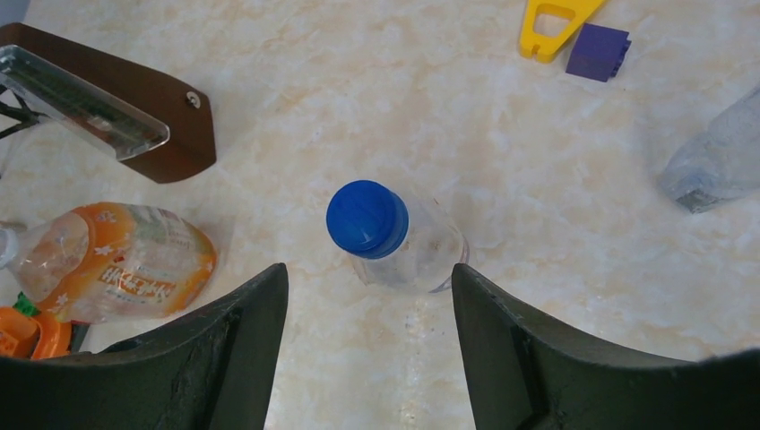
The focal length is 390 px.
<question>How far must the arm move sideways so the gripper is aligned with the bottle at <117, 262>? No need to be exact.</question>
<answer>224 mm left</answer>
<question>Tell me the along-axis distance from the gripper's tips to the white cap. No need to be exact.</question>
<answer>91 mm</answer>
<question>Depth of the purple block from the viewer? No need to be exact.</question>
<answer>337 mm</answer>
